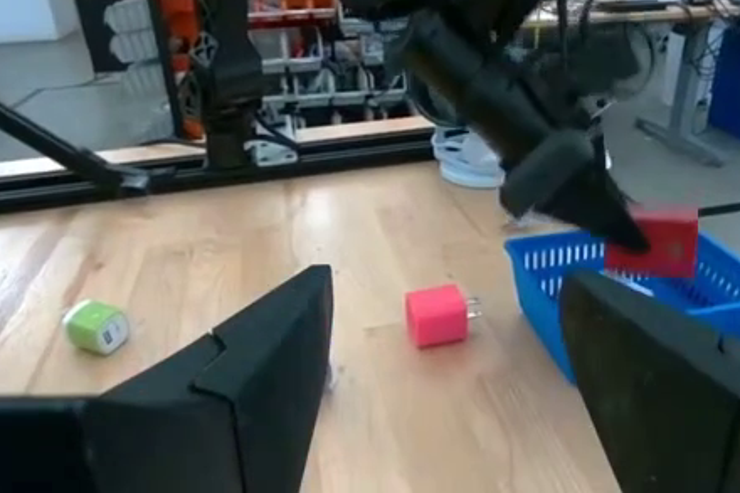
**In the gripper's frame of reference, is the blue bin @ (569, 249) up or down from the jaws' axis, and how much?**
The up/down offset of the blue bin @ (569, 249) from the tool axis, in the end effector's frame, is 138mm down.

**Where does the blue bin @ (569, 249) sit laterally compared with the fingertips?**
128mm right to line up with the blue bin @ (569, 249).

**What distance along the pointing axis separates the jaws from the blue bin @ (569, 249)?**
Roughly 286mm ahead of the tips.

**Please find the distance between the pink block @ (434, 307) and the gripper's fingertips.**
Roughly 289mm.

